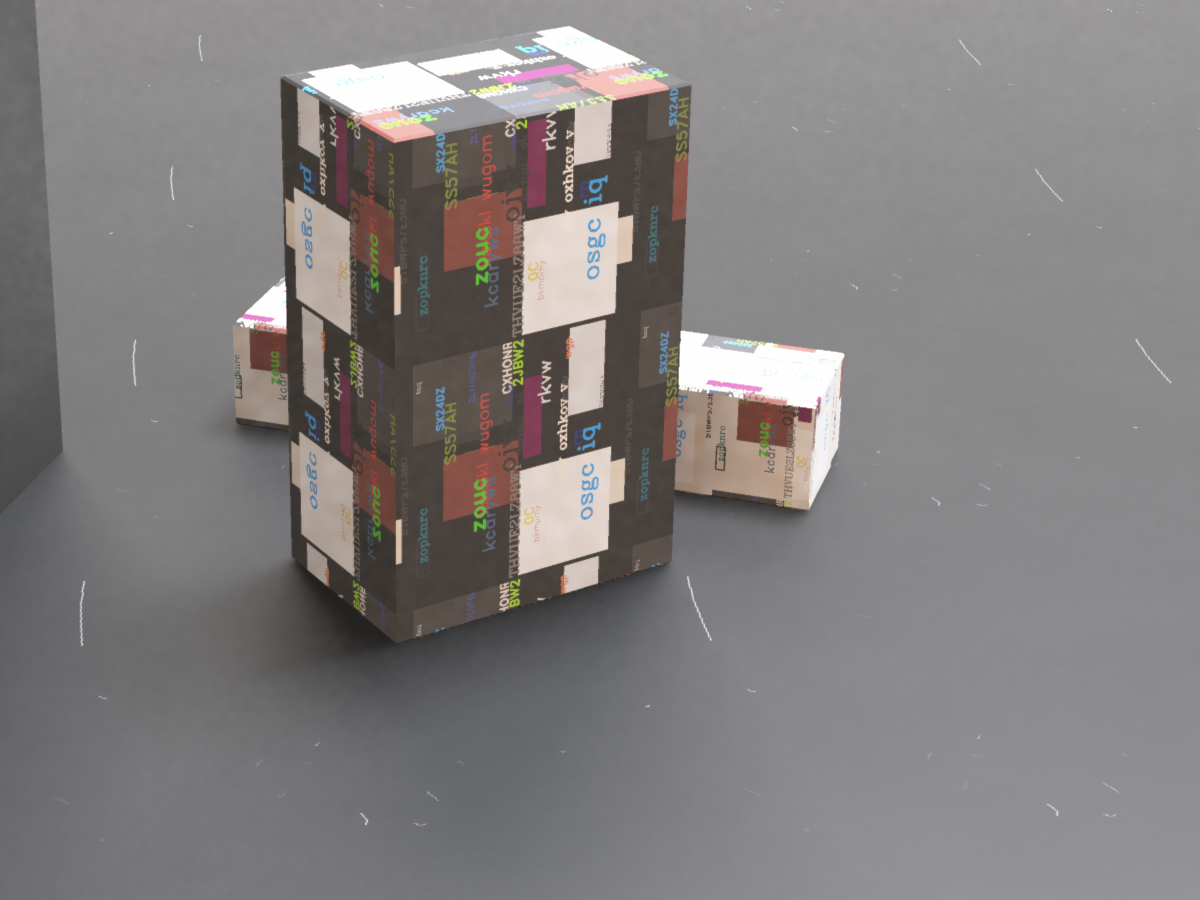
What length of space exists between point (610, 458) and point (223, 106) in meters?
0.487

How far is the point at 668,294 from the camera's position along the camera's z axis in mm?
858

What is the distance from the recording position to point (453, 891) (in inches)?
28.89

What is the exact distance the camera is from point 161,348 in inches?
41.12

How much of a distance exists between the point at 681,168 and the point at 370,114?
0.328 feet

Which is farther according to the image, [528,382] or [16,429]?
[16,429]

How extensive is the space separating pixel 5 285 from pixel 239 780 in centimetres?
20.9

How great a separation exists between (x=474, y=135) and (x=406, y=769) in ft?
0.587

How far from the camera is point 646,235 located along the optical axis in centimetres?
84.5

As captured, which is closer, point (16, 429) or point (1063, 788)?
point (1063, 788)

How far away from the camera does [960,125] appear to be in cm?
129.7

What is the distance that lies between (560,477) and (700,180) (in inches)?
15.20

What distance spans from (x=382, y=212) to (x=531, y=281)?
2.15 inches

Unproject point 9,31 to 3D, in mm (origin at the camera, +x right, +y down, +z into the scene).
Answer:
(-184, -131, 881)

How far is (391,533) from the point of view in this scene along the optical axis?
835 mm

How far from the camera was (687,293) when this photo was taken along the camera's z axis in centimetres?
110.6

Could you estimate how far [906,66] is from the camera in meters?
1.375

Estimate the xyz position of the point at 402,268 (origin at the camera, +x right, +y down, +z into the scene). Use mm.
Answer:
(-56, -51, 798)

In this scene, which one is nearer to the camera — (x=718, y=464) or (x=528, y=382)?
(x=528, y=382)

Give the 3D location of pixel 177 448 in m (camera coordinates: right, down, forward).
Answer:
(-0.145, -0.001, 0.968)

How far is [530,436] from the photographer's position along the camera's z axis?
2.783 ft

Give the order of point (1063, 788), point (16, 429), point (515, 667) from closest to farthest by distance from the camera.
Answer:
point (1063, 788), point (515, 667), point (16, 429)

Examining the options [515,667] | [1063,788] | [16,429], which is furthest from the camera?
[16,429]
